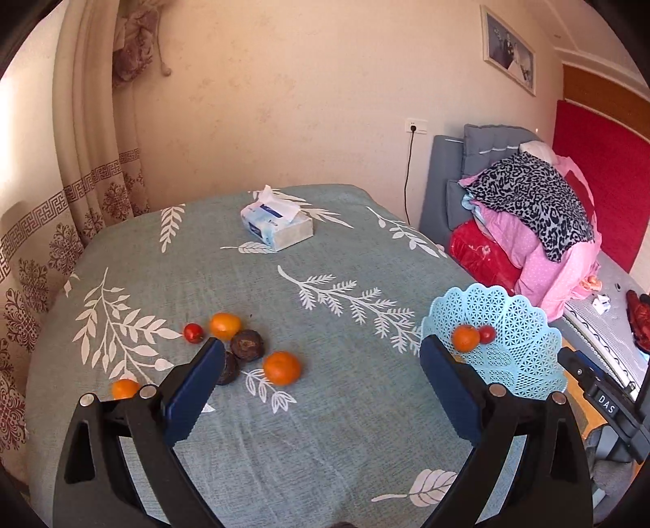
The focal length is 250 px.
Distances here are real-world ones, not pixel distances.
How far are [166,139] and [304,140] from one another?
0.71 metres

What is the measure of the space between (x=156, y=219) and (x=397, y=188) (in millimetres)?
1467

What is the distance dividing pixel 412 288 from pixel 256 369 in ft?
0.87

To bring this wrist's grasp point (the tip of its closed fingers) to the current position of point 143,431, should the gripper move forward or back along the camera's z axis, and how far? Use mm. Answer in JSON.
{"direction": "back", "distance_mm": 86}

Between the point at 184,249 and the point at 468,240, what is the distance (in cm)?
156.1

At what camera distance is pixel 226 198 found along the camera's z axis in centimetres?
57.8

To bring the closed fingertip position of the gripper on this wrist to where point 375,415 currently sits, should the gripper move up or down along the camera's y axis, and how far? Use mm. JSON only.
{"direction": "down", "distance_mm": 120}

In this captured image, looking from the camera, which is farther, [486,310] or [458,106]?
[458,106]

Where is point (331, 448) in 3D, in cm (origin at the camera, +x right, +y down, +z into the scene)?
(0.9, 17.4, 19.7)

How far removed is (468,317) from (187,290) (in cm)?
43.2

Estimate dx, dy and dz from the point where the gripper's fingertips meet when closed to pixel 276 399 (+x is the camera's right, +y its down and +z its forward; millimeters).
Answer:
(-49, 107, 110)

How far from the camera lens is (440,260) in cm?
44.0

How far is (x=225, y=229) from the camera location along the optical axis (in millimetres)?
508

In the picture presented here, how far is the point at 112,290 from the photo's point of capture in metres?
0.34

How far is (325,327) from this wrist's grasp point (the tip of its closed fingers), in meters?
0.20

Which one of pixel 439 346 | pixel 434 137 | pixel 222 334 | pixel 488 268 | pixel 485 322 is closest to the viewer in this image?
pixel 439 346

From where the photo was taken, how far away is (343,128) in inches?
47.74

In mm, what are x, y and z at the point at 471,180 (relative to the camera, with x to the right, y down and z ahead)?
(993, -586, 1372)

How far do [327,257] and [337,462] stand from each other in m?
0.33

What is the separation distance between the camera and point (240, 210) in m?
0.56

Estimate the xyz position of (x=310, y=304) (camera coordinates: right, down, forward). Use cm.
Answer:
(-1.7, 5.2, 35.7)

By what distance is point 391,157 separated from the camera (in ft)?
4.68

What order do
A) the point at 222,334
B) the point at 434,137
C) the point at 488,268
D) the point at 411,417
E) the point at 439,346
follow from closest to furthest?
1. the point at 439,346
2. the point at 411,417
3. the point at 222,334
4. the point at 488,268
5. the point at 434,137

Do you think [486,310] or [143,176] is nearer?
[486,310]

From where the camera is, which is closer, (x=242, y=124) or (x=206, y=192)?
(x=242, y=124)

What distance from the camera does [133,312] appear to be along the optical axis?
12.28 inches

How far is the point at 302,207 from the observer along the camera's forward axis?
598 mm
